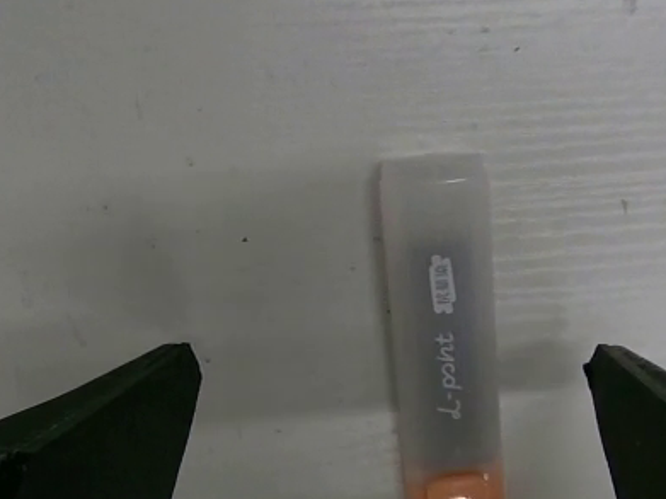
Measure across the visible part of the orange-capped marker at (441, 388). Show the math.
Real span ≈ 2.3 cm
Opposite edges: (398, 391), (495, 386)
Apparent span = √((495 - 398)² + (391 - 386)²) = 97 px
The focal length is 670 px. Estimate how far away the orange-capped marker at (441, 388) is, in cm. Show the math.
Depth = focal length · real span / apparent span = 670 · 2.3 / 97 = 15.9 cm
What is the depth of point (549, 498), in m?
0.173
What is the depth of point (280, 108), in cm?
14.3
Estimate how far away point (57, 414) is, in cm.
10.0
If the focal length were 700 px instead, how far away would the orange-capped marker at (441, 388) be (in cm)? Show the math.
Depth = focal length · real span / apparent span = 700 · 2.3 / 97 = 16.6 cm
